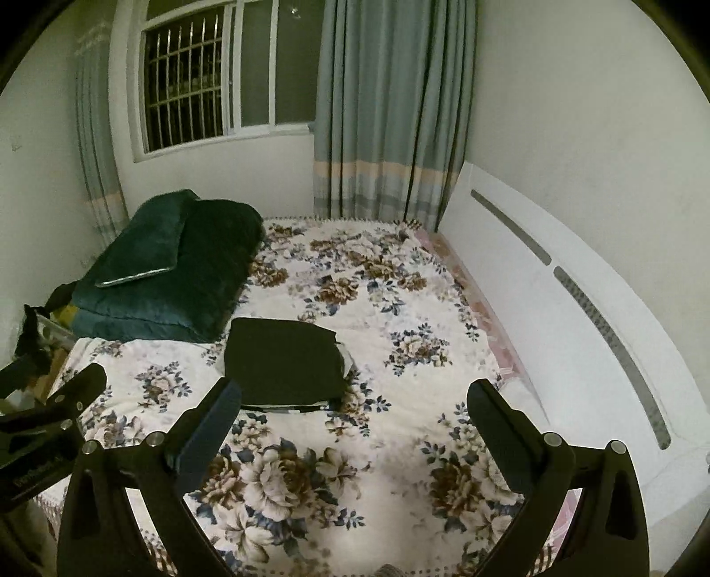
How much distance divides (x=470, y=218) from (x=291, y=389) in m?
1.24

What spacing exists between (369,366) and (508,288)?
0.68m

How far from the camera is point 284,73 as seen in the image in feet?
4.02

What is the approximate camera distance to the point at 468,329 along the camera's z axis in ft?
3.13

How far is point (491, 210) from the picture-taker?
1.15 meters

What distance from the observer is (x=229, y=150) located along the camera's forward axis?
1.45 meters

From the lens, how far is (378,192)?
1.65 metres

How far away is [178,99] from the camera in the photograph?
1282mm

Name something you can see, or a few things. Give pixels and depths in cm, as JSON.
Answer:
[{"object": "folded black garment", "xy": [283, 360], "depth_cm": 71.1}]

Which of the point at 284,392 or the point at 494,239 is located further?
the point at 494,239

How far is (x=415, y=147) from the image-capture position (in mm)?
1429

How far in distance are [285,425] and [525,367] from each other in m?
0.86

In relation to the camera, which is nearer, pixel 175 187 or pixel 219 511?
pixel 219 511

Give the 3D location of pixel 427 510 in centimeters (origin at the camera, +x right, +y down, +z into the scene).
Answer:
(18.4, 50.8, 50.4)

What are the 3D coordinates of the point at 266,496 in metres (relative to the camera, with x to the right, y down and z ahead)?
(-0.211, 0.474, 0.517)

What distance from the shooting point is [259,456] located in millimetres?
601

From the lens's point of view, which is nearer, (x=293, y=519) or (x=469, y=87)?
(x=293, y=519)

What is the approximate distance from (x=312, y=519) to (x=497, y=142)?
5.443ft
